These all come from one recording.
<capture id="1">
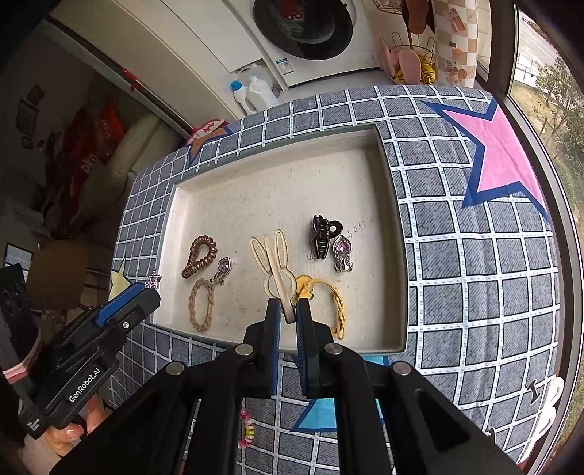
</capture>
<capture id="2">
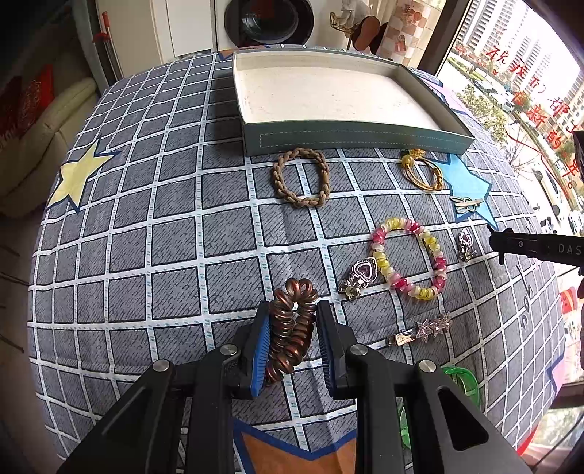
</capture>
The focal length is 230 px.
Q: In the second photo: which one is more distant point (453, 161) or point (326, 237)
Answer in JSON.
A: {"result": "point (453, 161)"}
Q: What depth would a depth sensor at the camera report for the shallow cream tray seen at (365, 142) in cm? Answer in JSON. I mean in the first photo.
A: {"result_cm": 21.1}
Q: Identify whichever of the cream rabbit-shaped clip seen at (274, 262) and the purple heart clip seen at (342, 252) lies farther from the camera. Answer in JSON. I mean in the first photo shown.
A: {"result": "purple heart clip"}
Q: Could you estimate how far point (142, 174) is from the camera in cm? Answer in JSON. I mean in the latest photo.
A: {"result_cm": 16.7}
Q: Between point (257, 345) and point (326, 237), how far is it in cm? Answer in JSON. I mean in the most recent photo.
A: {"result_cm": 9.8}
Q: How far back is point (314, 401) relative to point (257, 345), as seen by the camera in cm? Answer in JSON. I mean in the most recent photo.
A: {"result_cm": 3.8}
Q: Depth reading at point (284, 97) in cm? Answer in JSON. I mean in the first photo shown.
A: {"result_cm": 115.1}
